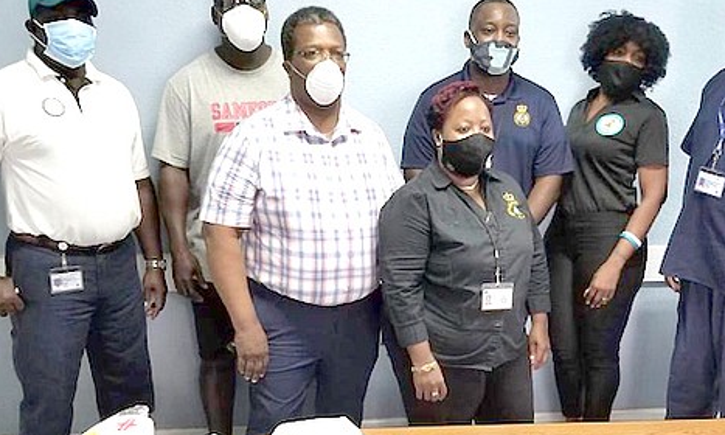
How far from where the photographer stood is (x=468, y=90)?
1.82m

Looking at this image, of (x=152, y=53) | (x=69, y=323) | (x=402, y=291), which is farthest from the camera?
(x=152, y=53)

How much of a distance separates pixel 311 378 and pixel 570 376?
1.08 m

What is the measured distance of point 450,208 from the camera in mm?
1775

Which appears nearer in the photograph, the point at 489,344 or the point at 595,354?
the point at 489,344

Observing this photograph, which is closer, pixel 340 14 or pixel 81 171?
pixel 81 171

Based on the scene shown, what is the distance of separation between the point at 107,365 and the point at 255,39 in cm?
116

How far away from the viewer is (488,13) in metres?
2.22

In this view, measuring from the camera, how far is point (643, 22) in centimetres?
236

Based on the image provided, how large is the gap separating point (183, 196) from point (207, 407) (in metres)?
0.81

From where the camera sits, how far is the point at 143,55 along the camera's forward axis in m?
2.47

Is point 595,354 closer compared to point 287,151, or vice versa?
point 287,151

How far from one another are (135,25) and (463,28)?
3.85ft

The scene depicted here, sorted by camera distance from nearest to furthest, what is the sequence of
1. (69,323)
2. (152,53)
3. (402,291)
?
(402,291) → (69,323) → (152,53)

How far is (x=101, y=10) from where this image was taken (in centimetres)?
243

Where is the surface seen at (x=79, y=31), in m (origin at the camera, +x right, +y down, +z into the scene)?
(-0.82, -0.54, 2.03)

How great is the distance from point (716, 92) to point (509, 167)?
681 mm

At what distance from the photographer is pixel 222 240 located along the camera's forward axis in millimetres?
1782

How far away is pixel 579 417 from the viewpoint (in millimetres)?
2569

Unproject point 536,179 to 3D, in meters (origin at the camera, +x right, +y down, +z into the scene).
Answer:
(0.59, -0.13, 2.28)

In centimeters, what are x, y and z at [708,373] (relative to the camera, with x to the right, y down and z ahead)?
(110, 50, 213)

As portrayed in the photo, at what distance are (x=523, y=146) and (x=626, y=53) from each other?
0.52 metres

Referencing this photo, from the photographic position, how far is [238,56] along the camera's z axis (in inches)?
89.9
